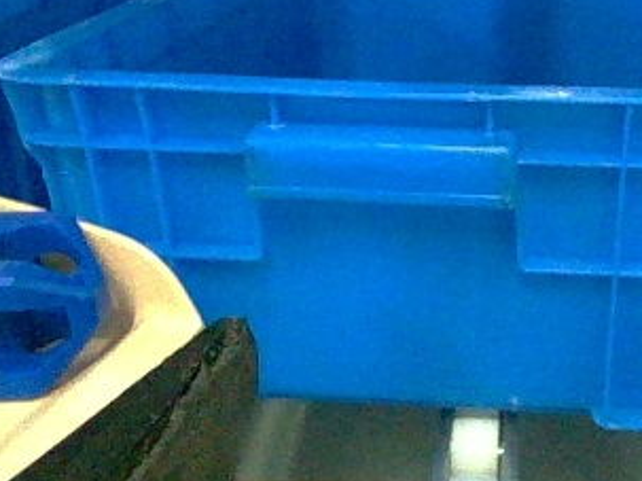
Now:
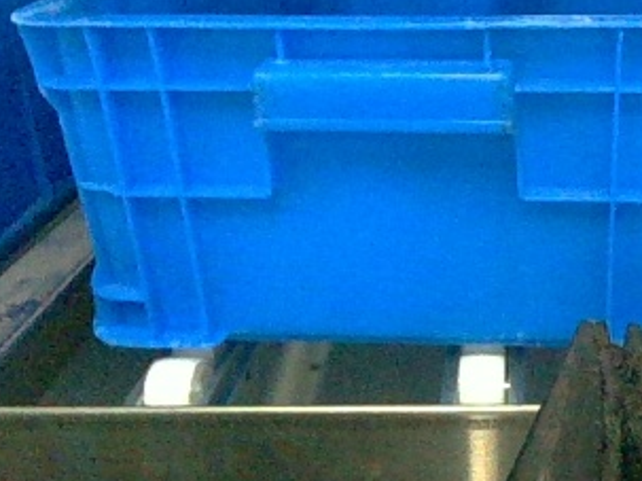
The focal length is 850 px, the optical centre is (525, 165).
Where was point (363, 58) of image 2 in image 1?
[360, 125]
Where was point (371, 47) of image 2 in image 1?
[369, 115]
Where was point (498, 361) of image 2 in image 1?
[492, 426]
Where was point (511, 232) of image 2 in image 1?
[509, 301]
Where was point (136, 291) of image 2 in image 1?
hidden
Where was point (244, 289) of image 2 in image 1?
hidden
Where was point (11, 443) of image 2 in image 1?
out of view
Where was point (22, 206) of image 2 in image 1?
hidden
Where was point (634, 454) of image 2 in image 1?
on the gripper
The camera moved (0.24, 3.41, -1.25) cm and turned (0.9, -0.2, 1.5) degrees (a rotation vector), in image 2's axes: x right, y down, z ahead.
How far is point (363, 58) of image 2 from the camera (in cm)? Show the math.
In image 1: (360, 125)
Lens distortion: small
Corrected for the turn = (360, 125) rotated by (-0.9, 0.2, -1.5) degrees = (362, 143)
Disparity in y = 143 − 58 = 85 px
Pixels from centre = 143 − 165 = -22 px
Depth = (focal length × move down − pixels from centre × move ahead) ÷ disparity = (850 × 3.41 − (-22) × (-1.25)) ÷ 85 = (2898.5 − 27.5) ÷ 85 = 2871 ÷ 85 = 33.8 cm
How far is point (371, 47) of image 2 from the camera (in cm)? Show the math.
In image 1: (369, 115)
Lens distortion: small
Corrected for the turn = (369, 115) rotated by (-0.9, 0.2, -1.5) degrees = (371, 132)
Disparity in y = 132 − 47 = 85 px
Pixels from centre = 132 − 165 = -33 px
Depth = (focal length × move down − pixels from centre × move ahead) ÷ disparity = (850 × 3.41 − (-33) × (-1.25)) ÷ 85 = (2898.5 − 41.25) ÷ 85 = 2857.25 ÷ 85 = 33.6 cm
